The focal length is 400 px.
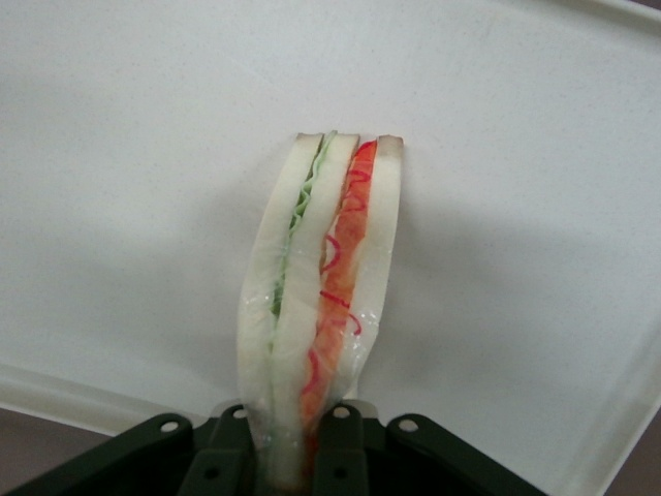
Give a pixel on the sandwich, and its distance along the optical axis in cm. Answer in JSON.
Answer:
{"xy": [322, 279], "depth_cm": 12.8}

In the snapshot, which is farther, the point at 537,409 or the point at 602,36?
the point at 537,409

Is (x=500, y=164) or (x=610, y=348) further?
(x=610, y=348)

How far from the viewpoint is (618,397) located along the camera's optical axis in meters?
0.213

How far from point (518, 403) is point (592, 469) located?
0.063 m

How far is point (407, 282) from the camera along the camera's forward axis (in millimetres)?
200

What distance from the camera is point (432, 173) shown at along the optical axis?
0.603 feet

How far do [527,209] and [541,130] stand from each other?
0.035 meters

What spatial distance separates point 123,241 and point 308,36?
131 millimetres

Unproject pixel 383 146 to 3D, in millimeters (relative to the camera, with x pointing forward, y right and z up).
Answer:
(171, 22, 46)

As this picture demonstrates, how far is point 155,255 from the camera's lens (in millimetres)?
201

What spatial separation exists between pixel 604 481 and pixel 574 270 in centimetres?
13.1

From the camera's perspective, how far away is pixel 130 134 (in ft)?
0.605

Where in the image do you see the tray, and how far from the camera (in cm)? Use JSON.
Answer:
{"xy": [135, 186], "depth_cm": 19.1}

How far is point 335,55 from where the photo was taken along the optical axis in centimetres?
17.1

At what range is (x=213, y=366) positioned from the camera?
0.218 metres

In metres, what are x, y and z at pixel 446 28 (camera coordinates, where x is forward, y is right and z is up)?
(0.166, 0.047, 0.094)

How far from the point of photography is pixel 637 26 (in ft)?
0.534

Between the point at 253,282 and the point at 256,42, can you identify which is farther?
the point at 256,42
